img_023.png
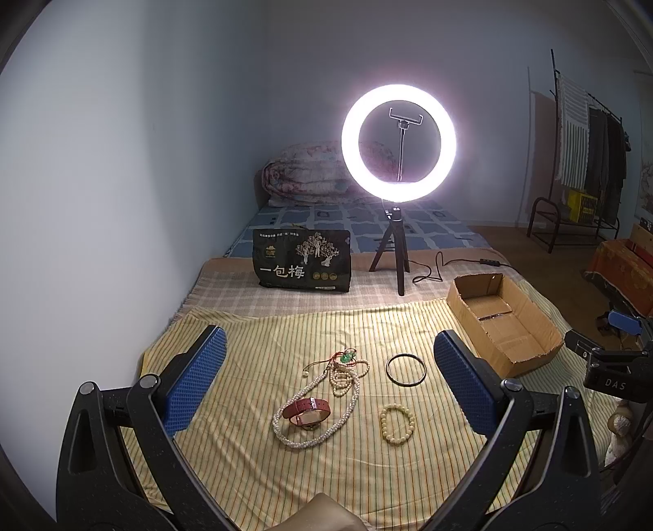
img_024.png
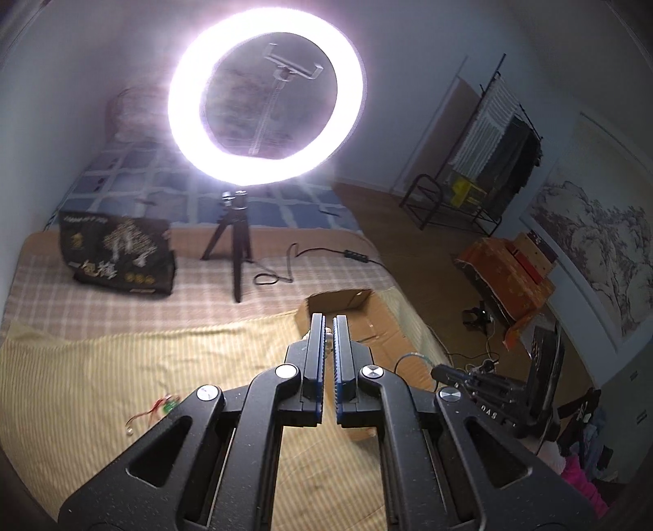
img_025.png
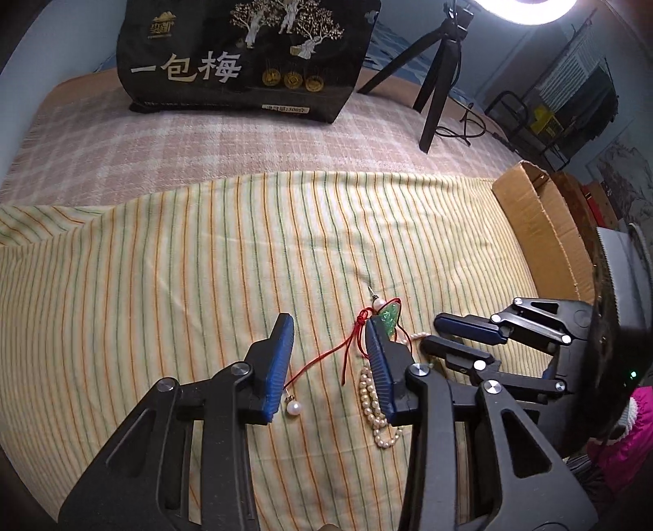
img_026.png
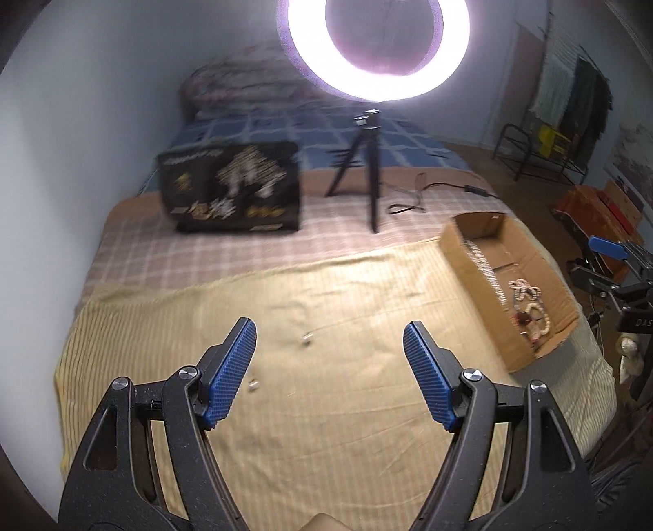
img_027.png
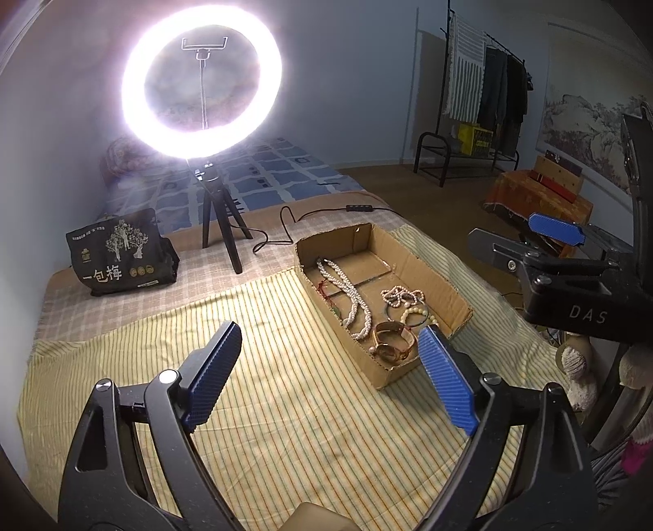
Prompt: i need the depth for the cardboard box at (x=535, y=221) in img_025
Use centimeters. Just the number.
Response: 23.2

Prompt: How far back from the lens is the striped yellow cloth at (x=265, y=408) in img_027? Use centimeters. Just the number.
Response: 25.7

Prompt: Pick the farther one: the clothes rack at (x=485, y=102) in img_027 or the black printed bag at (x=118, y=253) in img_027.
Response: clothes rack

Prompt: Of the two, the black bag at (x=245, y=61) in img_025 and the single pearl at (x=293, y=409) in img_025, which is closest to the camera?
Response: single pearl

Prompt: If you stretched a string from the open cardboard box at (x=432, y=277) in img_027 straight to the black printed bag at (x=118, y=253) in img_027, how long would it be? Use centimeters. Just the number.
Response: 55.7

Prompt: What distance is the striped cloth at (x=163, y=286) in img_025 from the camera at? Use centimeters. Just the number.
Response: 12.5

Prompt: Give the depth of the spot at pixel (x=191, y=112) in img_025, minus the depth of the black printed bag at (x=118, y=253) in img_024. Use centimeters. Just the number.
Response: -12.2

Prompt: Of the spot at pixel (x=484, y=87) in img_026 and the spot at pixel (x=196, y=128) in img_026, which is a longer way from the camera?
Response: spot at pixel (x=484, y=87) in img_026

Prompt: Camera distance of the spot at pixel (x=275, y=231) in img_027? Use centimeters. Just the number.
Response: 56.3

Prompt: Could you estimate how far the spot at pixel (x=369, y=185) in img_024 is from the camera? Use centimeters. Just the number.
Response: 217.7

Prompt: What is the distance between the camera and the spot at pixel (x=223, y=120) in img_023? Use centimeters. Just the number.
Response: 79.0

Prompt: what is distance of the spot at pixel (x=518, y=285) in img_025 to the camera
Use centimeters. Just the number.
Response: 23.0

